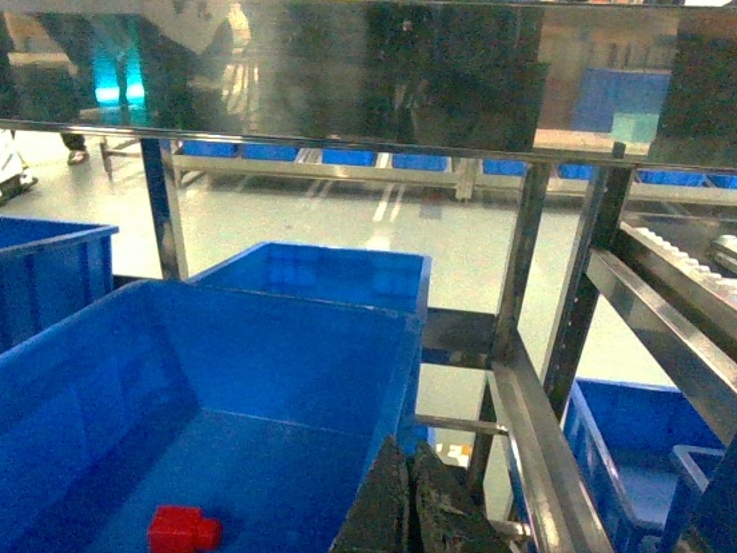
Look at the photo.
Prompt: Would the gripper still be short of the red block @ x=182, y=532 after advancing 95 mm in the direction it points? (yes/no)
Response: yes

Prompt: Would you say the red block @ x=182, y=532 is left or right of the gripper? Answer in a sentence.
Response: With the gripper as reference, the red block @ x=182, y=532 sits to the left.

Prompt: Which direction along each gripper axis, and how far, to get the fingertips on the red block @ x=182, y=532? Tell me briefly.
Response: You'd move 159 mm left, 302 mm down and 227 mm forward.

